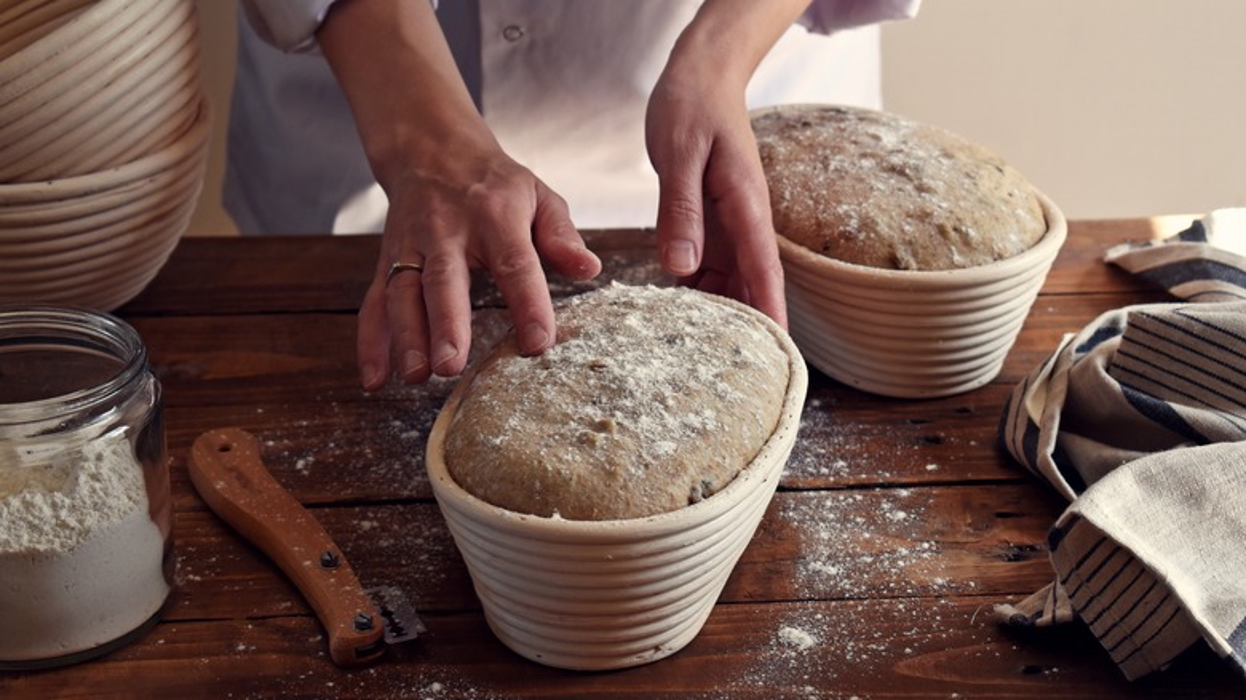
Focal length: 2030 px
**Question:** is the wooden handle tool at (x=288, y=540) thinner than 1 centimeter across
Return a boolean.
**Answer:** false

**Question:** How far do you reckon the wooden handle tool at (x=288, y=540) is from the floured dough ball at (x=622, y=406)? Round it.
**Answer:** 18 centimeters

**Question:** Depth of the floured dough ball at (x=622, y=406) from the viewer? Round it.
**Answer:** 90 centimeters

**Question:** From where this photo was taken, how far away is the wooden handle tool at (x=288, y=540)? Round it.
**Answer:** 95 centimeters

